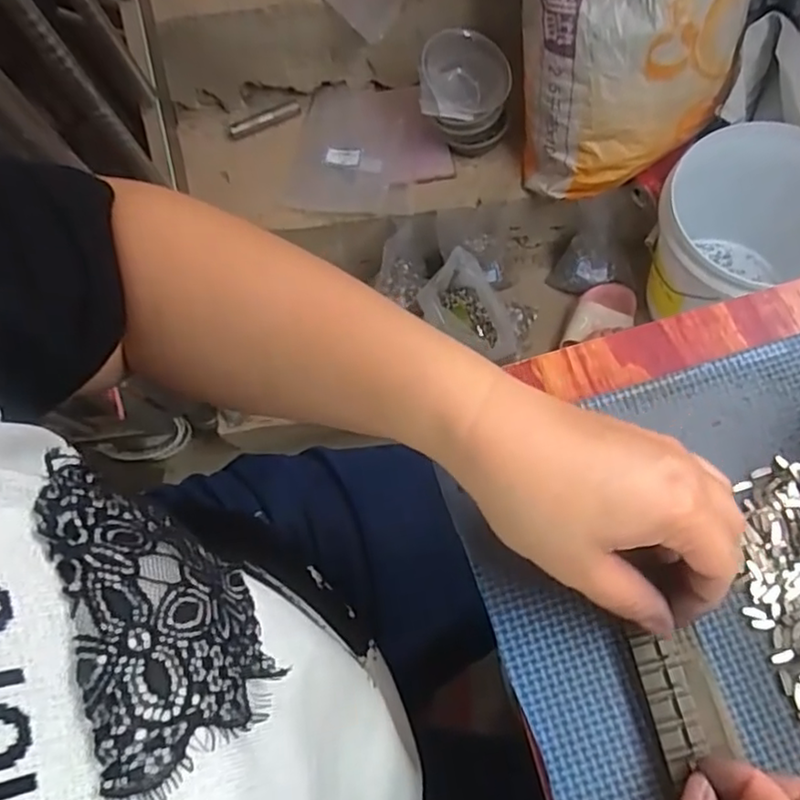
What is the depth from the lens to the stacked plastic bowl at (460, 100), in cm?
93.3
